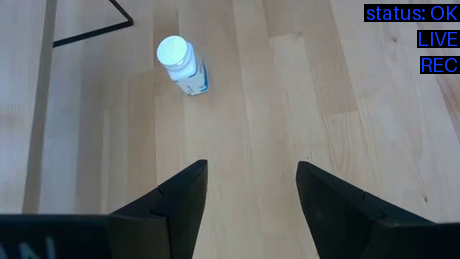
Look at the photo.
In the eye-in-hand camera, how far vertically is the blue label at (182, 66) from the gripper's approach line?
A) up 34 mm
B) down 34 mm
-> A
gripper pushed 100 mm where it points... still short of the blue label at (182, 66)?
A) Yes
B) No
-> A
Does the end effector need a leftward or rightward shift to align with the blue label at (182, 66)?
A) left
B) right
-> A
